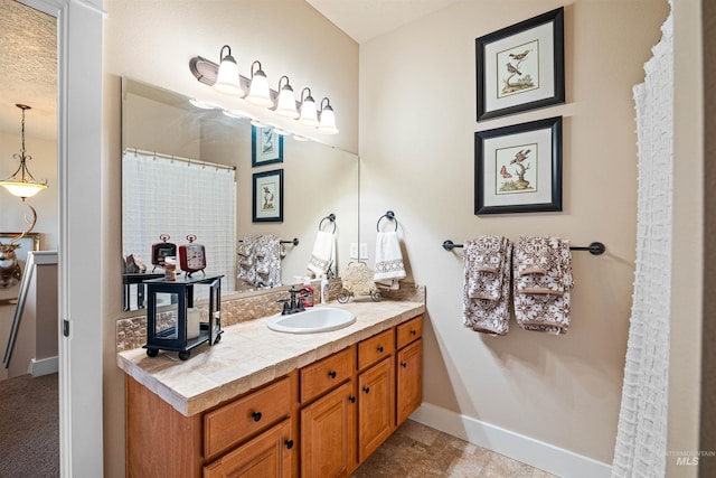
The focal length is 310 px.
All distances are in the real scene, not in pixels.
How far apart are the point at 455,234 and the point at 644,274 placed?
3.53 feet

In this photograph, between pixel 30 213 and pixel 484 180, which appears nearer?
pixel 484 180

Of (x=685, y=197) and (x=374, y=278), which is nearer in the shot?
(x=685, y=197)

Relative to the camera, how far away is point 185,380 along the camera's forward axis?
1007 mm

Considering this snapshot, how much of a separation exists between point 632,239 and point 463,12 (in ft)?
5.52

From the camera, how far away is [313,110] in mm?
2010

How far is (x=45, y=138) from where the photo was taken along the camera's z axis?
11.6ft

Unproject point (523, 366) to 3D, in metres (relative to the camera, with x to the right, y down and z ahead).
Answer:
(0.97, 0.75, 1.83)

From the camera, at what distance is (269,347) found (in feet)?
4.29

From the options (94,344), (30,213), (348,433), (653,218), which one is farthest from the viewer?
(30,213)

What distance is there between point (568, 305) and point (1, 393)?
4.19 meters

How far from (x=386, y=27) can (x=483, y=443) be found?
115 inches

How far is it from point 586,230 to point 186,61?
7.18 ft

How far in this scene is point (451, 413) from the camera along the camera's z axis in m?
2.07

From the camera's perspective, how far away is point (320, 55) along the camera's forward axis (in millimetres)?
2199

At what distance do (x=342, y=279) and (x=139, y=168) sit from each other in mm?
1353

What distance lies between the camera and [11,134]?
3.35 metres

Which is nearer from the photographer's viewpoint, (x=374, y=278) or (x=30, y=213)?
(x=374, y=278)

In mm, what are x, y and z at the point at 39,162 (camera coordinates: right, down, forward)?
(-3580, -856, 3498)

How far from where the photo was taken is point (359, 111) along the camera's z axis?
2.52 meters

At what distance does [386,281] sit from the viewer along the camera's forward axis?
7.28ft

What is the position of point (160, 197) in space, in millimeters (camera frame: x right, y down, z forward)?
(-895, -188, 1409)

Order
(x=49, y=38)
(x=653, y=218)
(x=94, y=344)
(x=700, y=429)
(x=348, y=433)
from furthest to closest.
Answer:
(x=49, y=38) > (x=348, y=433) > (x=94, y=344) > (x=653, y=218) > (x=700, y=429)
